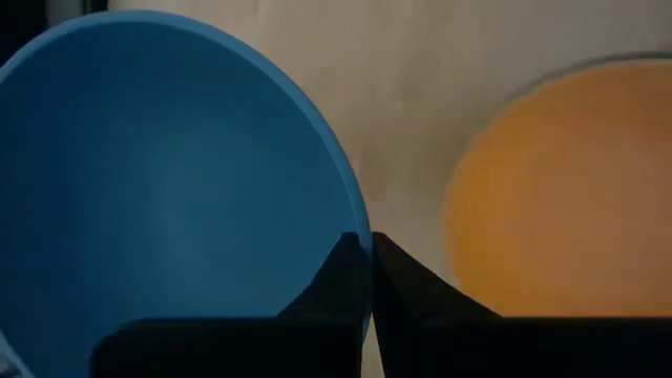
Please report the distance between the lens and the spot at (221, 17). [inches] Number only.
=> 12.9
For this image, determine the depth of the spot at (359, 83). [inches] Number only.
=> 11.1
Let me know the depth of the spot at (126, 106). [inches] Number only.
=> 5.1
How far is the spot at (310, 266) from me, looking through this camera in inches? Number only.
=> 5.4
